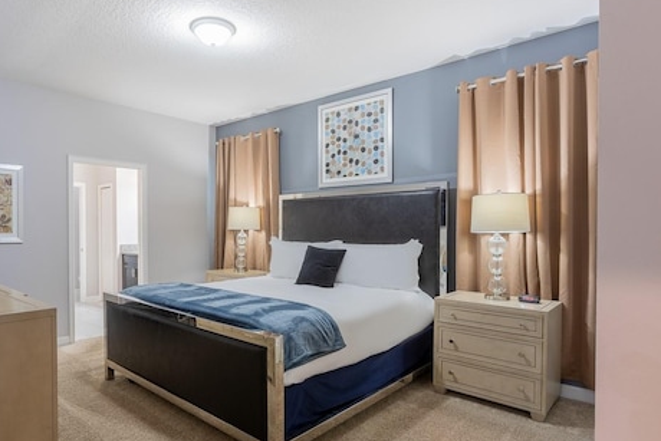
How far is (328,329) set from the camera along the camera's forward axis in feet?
7.20

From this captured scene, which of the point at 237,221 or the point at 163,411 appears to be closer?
the point at 163,411

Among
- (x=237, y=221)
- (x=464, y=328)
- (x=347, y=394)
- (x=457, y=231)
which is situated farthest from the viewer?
(x=237, y=221)

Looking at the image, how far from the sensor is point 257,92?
4212 mm

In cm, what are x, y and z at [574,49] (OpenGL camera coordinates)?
(166, 117, -302)

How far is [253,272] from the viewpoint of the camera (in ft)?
15.0

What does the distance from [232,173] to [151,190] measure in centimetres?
101

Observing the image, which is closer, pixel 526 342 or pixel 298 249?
pixel 526 342

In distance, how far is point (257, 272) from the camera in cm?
454

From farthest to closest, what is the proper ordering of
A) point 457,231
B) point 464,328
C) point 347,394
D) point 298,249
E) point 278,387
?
point 298,249, point 457,231, point 464,328, point 347,394, point 278,387

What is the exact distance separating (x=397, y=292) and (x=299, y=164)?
2.07 m

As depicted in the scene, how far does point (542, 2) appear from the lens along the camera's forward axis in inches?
105

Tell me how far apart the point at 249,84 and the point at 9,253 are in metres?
2.78

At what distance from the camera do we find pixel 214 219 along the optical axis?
544cm

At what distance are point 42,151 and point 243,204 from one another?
221cm

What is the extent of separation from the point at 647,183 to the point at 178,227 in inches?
195

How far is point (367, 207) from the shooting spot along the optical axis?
3847 mm

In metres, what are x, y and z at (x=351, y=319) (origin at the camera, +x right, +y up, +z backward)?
(0.11, -0.59, -2.38)

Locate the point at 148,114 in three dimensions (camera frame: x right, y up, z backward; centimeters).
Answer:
(-219, 127, -474)

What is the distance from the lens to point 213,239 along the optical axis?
5.49m

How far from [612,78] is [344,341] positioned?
1.78 meters

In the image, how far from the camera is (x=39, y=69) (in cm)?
341

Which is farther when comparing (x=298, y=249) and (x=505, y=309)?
(x=298, y=249)
